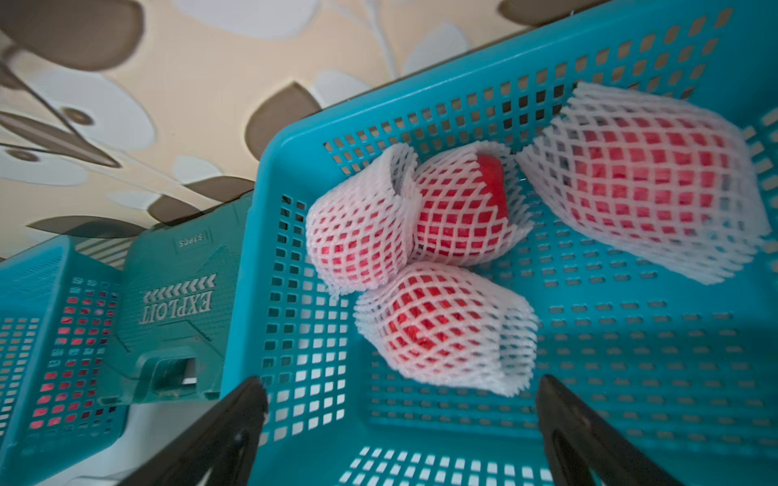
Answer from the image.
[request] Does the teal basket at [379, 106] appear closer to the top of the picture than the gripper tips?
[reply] Yes.
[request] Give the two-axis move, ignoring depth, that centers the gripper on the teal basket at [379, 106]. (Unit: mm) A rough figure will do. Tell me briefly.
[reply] Move the gripper 13 mm to the left and 80 mm up.
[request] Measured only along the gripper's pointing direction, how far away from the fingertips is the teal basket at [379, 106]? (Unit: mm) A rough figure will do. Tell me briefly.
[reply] 143 mm forward.
